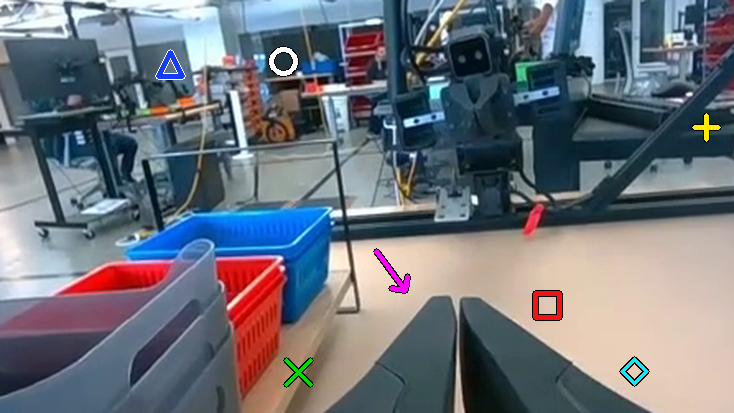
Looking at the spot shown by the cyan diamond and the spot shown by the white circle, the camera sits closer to the spot shown by the cyan diamond.
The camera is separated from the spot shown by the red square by 19.5 in.
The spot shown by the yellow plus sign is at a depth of 32.3 in.
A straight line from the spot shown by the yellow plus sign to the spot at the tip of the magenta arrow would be 23.8 in long.
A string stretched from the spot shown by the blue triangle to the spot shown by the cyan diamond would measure 172.2 in.
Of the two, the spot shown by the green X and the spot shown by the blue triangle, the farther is the spot shown by the blue triangle.
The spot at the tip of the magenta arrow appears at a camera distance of 22.7 in.
